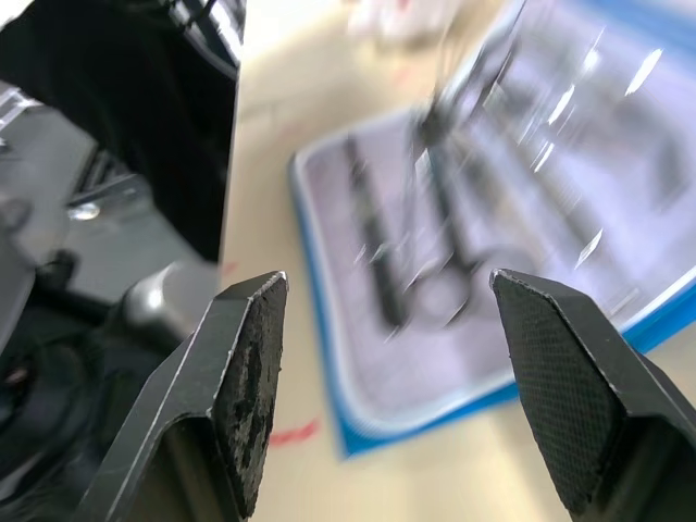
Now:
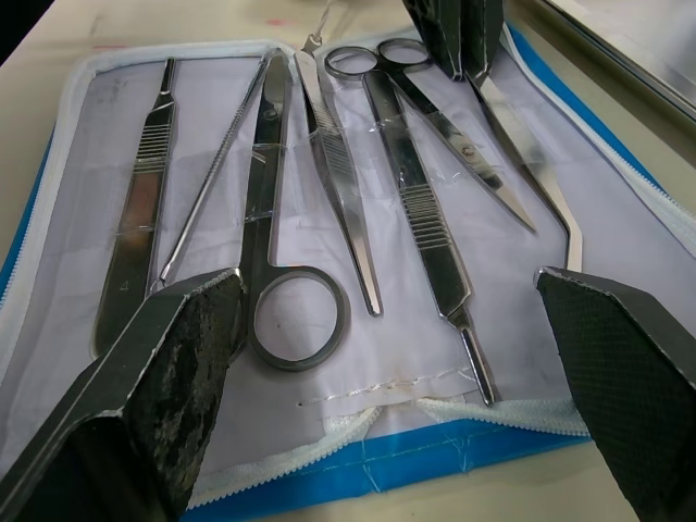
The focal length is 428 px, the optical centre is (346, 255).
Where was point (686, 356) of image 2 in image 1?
on the gripper
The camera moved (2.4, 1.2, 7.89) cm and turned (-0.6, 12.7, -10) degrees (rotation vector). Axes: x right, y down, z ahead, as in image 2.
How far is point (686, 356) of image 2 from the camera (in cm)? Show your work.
Same point in image 1: it moves with the camera, so can't triangulate
Estimated depth ≈ 5.8 cm
